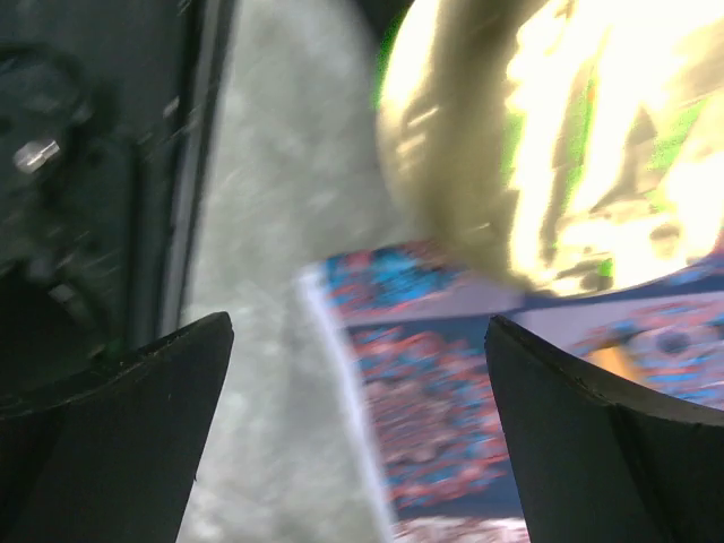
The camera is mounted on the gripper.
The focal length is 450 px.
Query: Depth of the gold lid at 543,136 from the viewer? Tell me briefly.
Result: The range from the camera to the gold lid at 543,136 is 9cm.
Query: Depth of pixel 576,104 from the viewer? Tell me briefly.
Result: The range from the camera to pixel 576,104 is 9cm.
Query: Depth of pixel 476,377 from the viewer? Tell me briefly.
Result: The range from the camera to pixel 476,377 is 20cm.
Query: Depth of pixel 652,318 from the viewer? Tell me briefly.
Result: The range from the camera to pixel 652,318 is 17cm.
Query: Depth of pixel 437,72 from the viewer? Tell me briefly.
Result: The range from the camera to pixel 437,72 is 9cm.
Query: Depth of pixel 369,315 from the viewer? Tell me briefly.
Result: The range from the camera to pixel 369,315 is 19cm.
